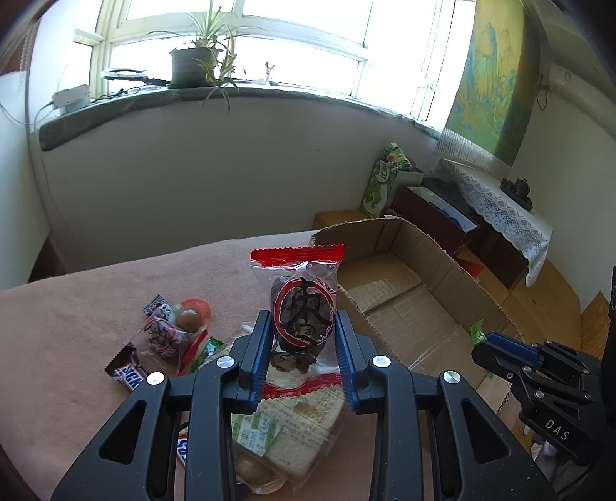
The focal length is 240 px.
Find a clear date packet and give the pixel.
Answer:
[304, 278]

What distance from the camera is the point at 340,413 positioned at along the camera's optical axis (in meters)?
0.143

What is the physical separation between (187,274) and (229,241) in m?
0.080

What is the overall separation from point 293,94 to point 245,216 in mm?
410

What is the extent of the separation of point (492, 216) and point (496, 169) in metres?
0.915

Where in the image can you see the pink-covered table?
(58, 328)

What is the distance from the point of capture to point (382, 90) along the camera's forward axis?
1.373 meters

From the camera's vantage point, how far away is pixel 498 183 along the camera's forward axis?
1.067 meters

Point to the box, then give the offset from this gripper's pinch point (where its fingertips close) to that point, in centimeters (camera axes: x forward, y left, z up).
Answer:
(385,227), offset (18.6, -11.5, 7.5)

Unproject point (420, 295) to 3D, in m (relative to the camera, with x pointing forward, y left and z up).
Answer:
(0.290, -0.158, -0.052)

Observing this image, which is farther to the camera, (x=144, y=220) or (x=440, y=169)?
(x=440, y=169)

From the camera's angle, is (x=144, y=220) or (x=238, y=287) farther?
(x=144, y=220)

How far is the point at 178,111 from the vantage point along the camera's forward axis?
1.445 feet

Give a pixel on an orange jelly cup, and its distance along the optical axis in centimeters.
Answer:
(193,316), 20.8 centimeters

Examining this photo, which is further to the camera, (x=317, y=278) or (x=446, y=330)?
(x=446, y=330)

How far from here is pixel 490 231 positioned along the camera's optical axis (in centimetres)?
105.4

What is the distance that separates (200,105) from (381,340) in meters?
0.613

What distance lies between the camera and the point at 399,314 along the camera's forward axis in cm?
26.1

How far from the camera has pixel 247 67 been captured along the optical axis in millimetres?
950

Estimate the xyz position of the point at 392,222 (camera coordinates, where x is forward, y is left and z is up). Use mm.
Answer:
(315, -126, 47)

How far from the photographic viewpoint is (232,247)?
0.999ft
